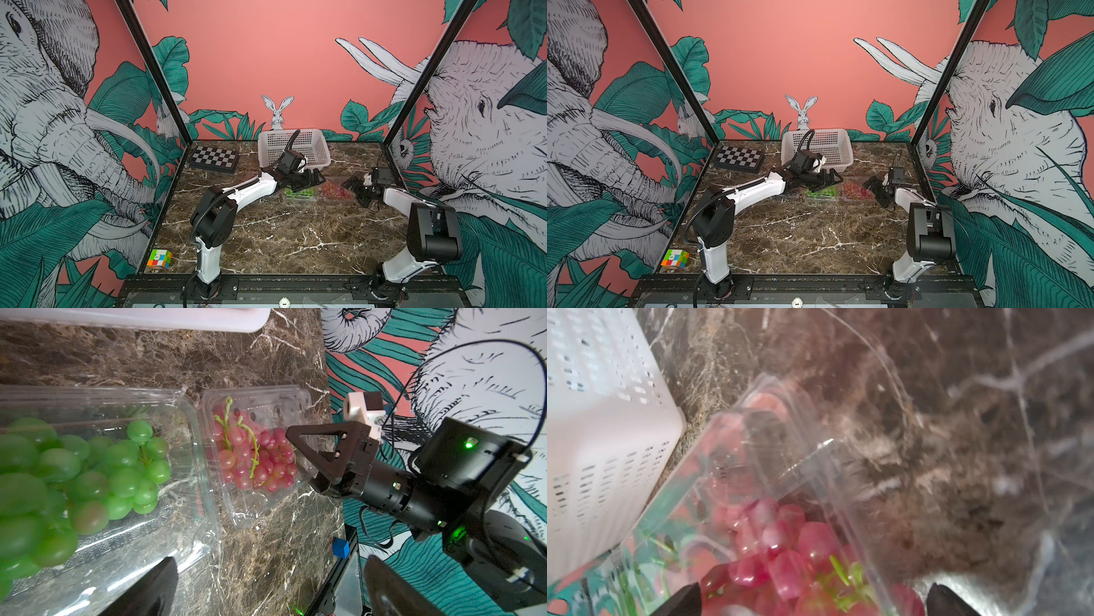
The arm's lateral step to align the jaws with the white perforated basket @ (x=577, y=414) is 13.9 cm to the left.
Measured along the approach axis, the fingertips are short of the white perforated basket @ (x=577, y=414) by 6.8 cm.
